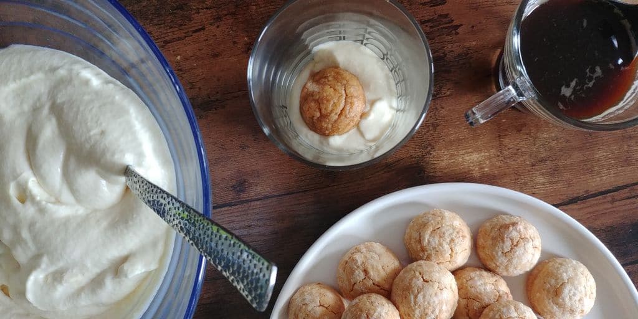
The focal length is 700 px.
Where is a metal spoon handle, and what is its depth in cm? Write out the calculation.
Location: (211, 242)
Edges: (126, 171), (271, 292)
Apparent span = √((271 − 126)² + (292 − 171)²) = 189 px
True span ≈ 8.3 cm
Distance from the camera = focal length × true span ÷ apparent span = 700 × 8.3 ÷ 189 = 30.7 cm
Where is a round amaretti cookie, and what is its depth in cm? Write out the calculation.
Location: (439, 238)
Edges: (405, 230), (471, 247)
Apparent span = √((471 − 405)² + (247 − 230)²) = 68 px
True span ≈ 3.8 cm
Distance from the camera = focal length × true span ÷ apparent span = 700 × 3.8 ÷ 68 = 39.1 cm
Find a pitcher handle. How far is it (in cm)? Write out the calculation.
Location: (499, 102)
Edges: (467, 121), (529, 84)
Apparent span = √((529 − 467)² + (121 − 84)²) = 72 px
True span ≈ 3.9 cm
Distance from the camera = focal length × true span ÷ apparent span = 700 × 3.9 ÷ 72 = 37.9 cm
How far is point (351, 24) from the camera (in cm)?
40.2
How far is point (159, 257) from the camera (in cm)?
36.4
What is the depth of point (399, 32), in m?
0.388
